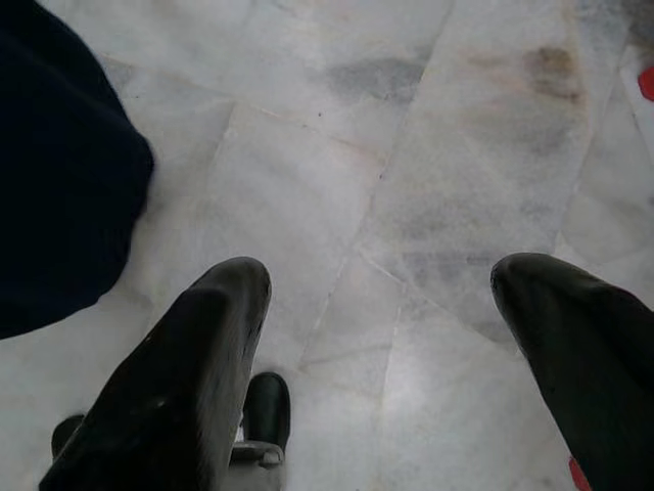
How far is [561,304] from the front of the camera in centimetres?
7.6

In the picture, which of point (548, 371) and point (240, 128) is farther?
point (240, 128)

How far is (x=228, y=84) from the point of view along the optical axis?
66.6cm

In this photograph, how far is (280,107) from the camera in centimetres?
67.0

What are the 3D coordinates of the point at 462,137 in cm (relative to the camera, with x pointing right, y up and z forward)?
(22.3, 17.3, 69.4)

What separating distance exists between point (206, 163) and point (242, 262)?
60.5 centimetres

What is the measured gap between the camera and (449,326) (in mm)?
654

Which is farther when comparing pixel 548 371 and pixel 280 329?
pixel 280 329

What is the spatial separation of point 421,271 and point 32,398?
2.069 feet

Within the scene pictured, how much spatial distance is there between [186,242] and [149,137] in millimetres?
179

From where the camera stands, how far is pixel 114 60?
65.6cm

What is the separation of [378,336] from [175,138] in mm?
450

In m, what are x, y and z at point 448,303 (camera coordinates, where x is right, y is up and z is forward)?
(0.191, -0.102, 0.670)

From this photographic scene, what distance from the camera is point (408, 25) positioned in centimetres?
68.9

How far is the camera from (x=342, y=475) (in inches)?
24.51

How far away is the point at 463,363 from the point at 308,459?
0.921 ft

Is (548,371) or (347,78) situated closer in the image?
(548,371)

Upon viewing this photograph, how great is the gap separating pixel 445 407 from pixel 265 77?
59.9 centimetres

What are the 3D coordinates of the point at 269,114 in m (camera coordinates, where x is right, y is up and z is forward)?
(-0.099, 0.205, 0.668)

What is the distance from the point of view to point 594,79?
726 mm

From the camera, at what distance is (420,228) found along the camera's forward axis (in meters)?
0.68
